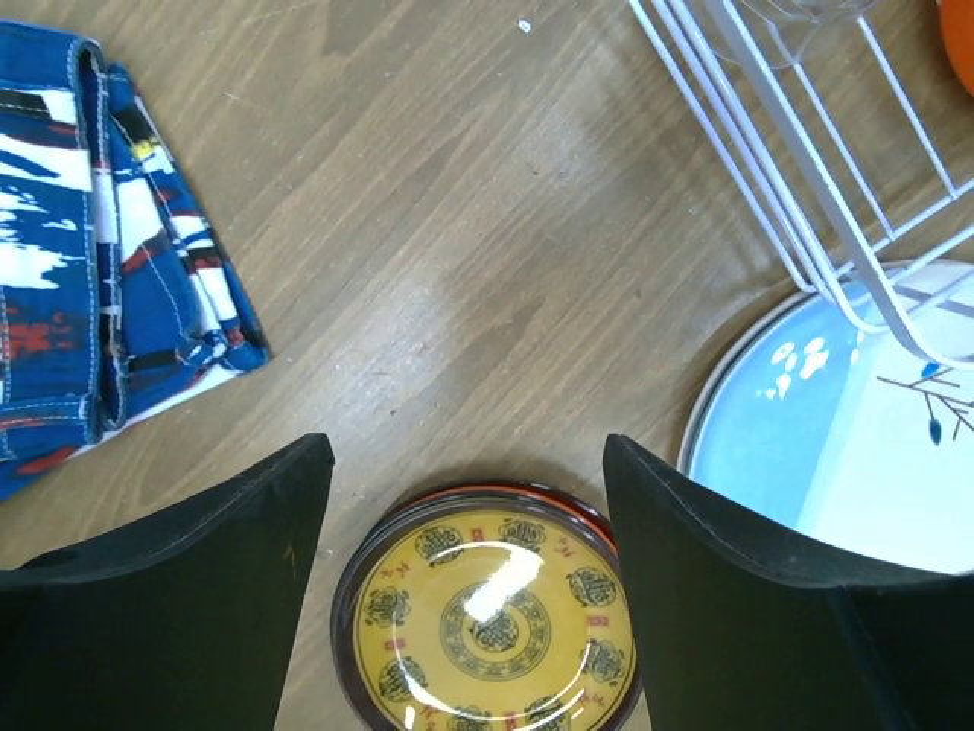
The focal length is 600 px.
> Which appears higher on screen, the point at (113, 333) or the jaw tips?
the point at (113, 333)
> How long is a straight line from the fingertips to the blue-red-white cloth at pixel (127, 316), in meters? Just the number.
0.225
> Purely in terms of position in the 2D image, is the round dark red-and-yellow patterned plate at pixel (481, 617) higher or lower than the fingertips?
lower
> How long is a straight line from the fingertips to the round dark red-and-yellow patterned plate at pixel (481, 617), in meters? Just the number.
0.179
